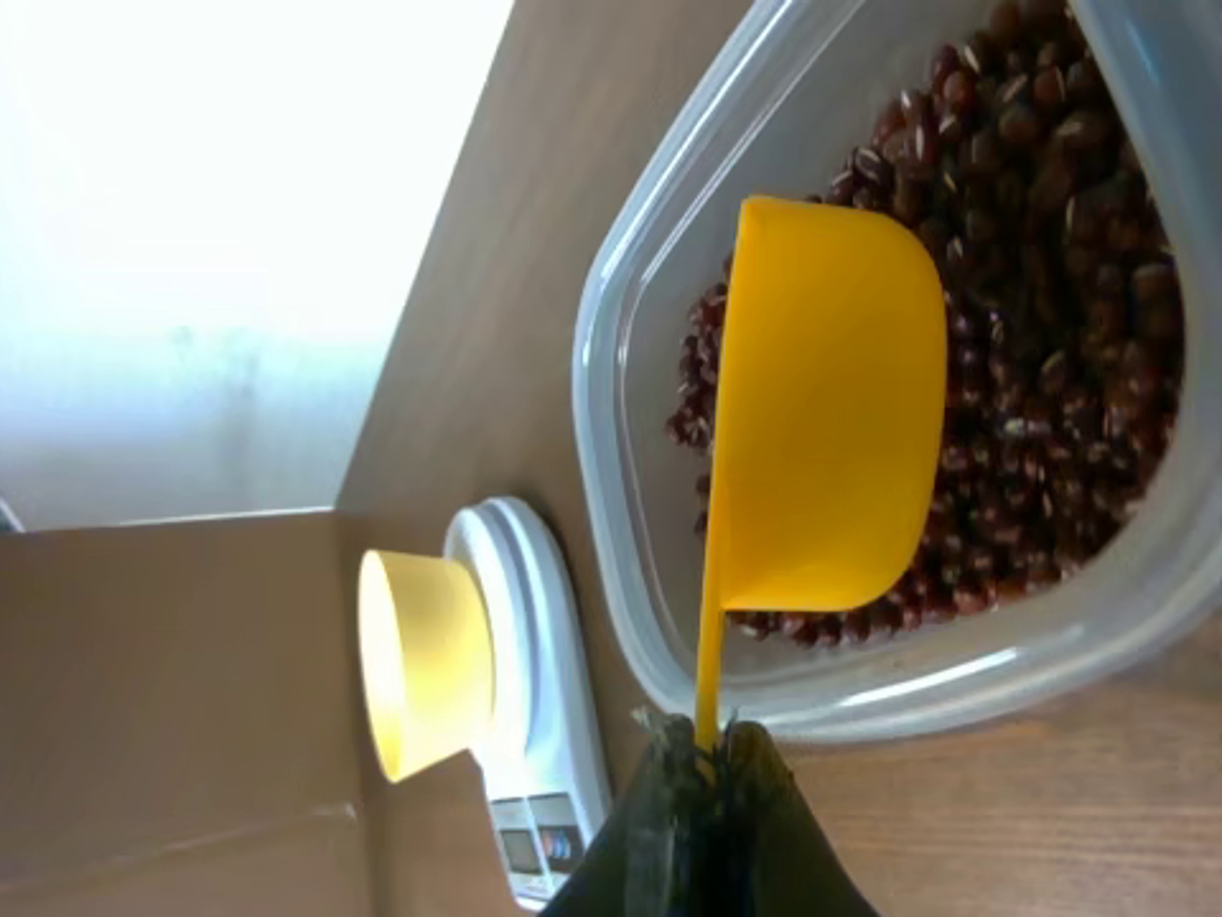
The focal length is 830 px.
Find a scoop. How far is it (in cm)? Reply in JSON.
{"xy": [828, 408], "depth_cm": 10.4}
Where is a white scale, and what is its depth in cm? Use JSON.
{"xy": [540, 750], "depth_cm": 40.4}
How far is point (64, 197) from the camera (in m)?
0.534
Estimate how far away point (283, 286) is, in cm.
67.6
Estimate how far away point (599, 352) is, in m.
0.209
